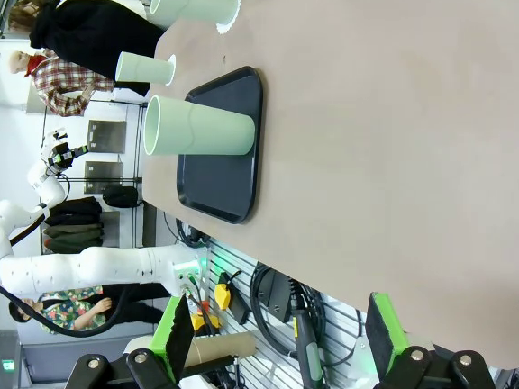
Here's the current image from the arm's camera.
sensor-to-black tray @ <216, 184> distance (cm) = 61.4
width of the cup @ <180, 127> in scene (cm) = 7.3
distance between the cup @ <180, 127> and the black tray @ <216, 184> (cm) = 20.3
the cup @ <180, 127> depth from viewpoint (cm) = 42.2
